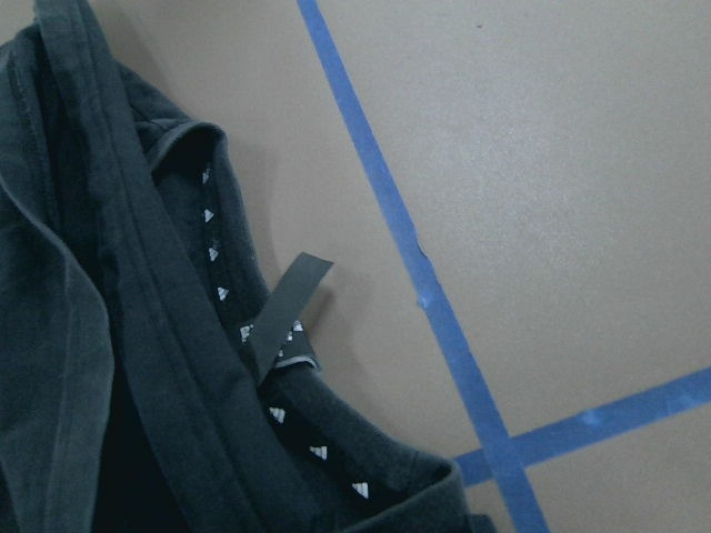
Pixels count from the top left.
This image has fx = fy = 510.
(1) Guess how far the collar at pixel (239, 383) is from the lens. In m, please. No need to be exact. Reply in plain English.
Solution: Roughly 0.18 m from the viewpoint.
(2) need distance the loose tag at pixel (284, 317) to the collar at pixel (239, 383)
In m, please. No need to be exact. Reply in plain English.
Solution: Looks like 0.03 m.
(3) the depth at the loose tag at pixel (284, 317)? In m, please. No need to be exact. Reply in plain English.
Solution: Roughly 0.19 m from the viewpoint.
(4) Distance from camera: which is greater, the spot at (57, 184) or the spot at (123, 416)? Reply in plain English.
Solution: The more distant is the spot at (57, 184).
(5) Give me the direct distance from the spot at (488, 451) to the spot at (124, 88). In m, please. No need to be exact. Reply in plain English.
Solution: Around 0.25 m.
